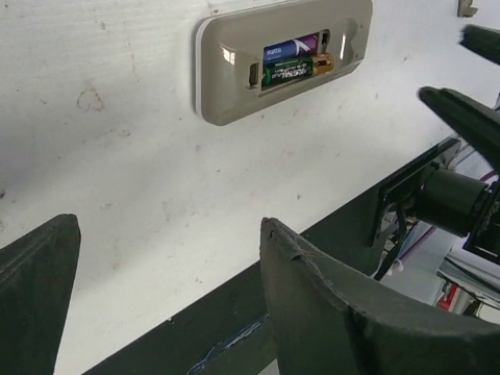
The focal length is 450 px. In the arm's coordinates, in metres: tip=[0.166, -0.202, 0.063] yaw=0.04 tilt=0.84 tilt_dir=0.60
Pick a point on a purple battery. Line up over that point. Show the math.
Purple battery: pixel (301, 47)
Going straight down, the gripper lands at: (79, 168)
Error right in the picture ≈ 0.118 m
Error up in the picture ≈ 0.035 m
Picture right, in the arm's axes = (cos(yaw), sin(yaw)) = (cos(0.04), sin(0.04)) = (0.999, 0.040)
Picture up, in the arm's axes = (-sin(yaw), cos(yaw)) = (-0.040, 0.999)
Move = error right × picture right + error up × picture up = 0.118 × (0.999, 0.040) + 0.035 × (-0.040, 0.999) = (0.116, 0.040) m
Target = tip + move = (0.166, -0.202) + (0.116, 0.040) = (0.282, -0.162) m
Length of the move = √(0.116² + 0.040²) = 0.123 m
Already lined up (within 0.02 m)? 0.123 ≥ 0.02, so no
